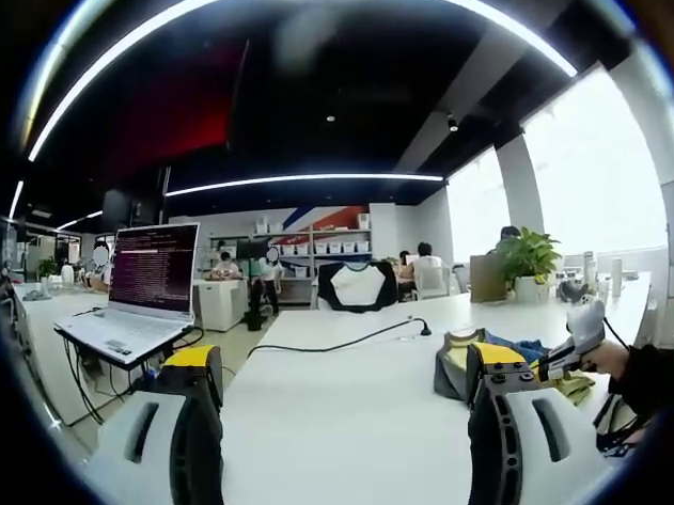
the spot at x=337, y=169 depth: 164.5in
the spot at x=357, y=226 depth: 217.9in
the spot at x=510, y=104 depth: 65.8in
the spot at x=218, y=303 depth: 118.9in
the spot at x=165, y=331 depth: 13.5in
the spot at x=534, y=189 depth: 75.0in
